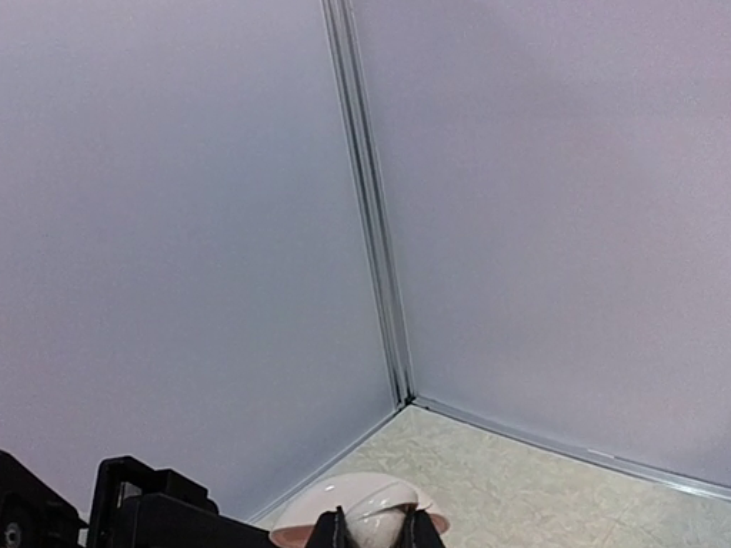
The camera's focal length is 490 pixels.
<question>Length of the straight line joining the point at (300, 343) and the point at (588, 150) (centimetres)?</question>
<answer>Straight line: 49.0 cm.</answer>
<question>So is the point at (176, 493) further from the camera than 9 cm, would you say?</question>
<answer>yes</answer>
<question>farther from camera: the point at (300, 343) than the point at (646, 149)?</question>
<answer>yes</answer>
<question>Depth of the point at (588, 150) from the viewer (centimetres)?</question>
<answer>The camera is 52.1 cm from the point at (588, 150).</answer>
<question>Camera-to-point at (126, 450) range (centimetres)?</question>
<answer>I'd estimate 54.4 cm.</answer>
<question>From where this photo was taken, how far away is the point at (671, 514) (centimetres)?</question>
<answer>The depth is 48.9 cm.</answer>
